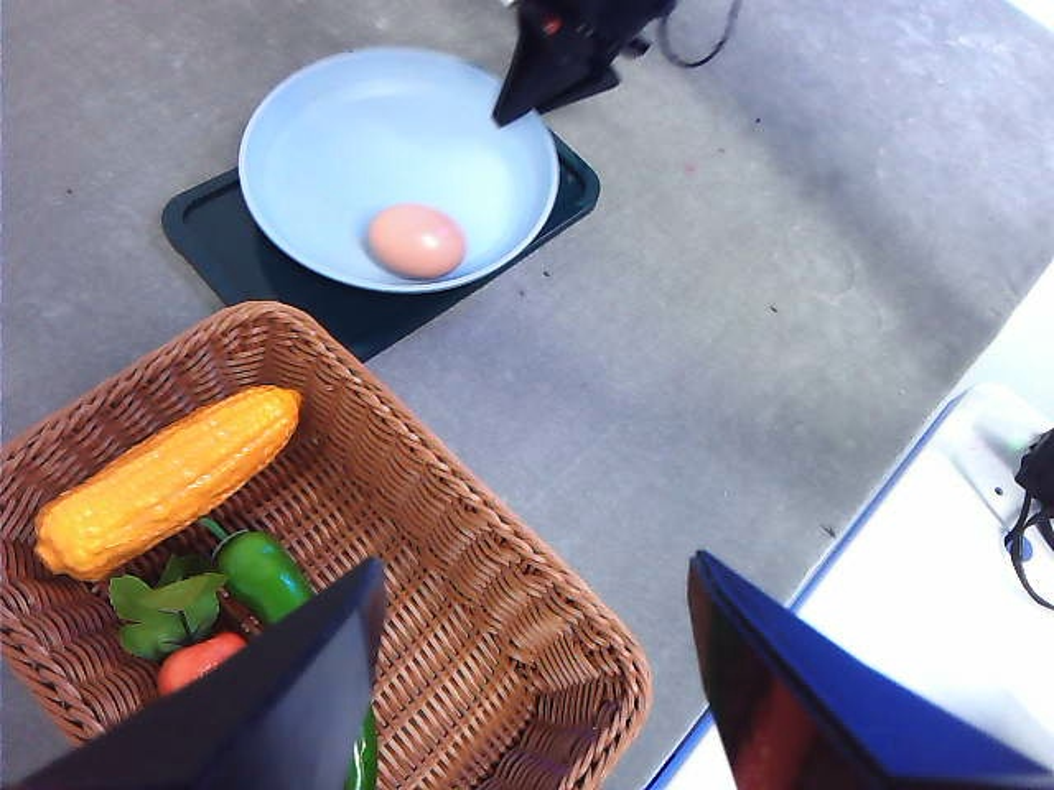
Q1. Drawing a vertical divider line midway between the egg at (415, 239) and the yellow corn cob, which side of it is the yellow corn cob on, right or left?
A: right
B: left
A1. B

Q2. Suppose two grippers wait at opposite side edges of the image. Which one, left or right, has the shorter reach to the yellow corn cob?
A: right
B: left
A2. B

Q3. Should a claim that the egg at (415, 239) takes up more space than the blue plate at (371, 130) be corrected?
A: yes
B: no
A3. A

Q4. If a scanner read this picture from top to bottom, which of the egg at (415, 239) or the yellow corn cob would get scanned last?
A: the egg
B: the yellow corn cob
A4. B

